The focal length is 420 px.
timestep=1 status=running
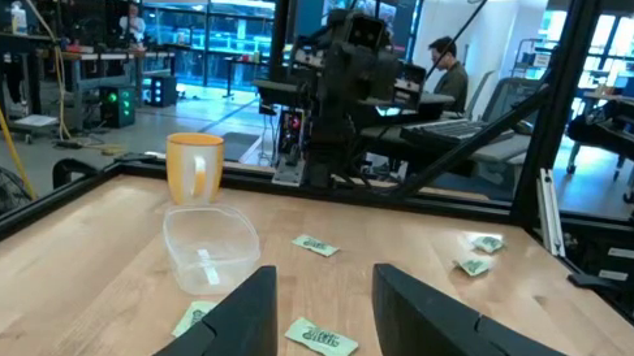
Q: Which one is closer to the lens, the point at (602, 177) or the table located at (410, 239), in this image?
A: table located at (410, 239)
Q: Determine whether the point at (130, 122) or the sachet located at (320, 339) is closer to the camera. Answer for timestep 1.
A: sachet located at (320, 339)
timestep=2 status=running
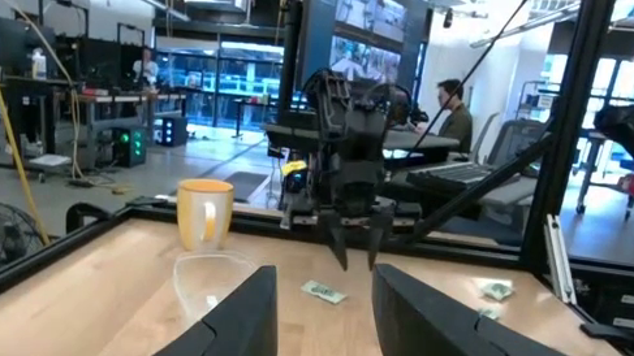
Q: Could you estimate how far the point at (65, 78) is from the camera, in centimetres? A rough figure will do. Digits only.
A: 367
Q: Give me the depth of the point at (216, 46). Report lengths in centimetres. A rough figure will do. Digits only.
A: 489
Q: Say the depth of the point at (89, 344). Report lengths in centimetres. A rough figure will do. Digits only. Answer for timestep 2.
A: 38
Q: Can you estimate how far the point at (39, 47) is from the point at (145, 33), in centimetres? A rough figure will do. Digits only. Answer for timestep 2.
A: 145
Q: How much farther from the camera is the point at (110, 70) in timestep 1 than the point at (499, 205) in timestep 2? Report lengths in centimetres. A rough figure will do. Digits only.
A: 314
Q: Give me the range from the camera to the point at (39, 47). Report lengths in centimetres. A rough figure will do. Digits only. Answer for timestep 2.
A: 360
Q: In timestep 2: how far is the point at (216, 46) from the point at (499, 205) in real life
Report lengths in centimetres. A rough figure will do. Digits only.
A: 446
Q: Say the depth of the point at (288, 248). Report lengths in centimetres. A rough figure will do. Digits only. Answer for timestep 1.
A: 54
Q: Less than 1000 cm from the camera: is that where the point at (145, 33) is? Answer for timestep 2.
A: Yes.
